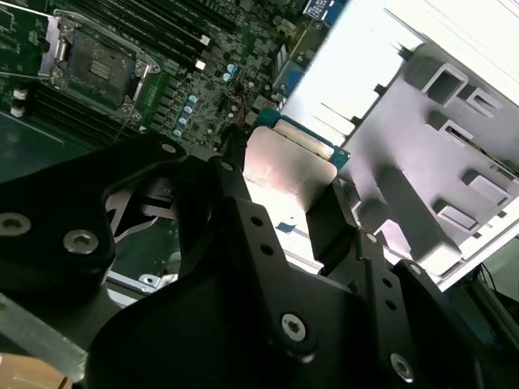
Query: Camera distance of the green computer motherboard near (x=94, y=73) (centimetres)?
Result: ~31.5 centimeters
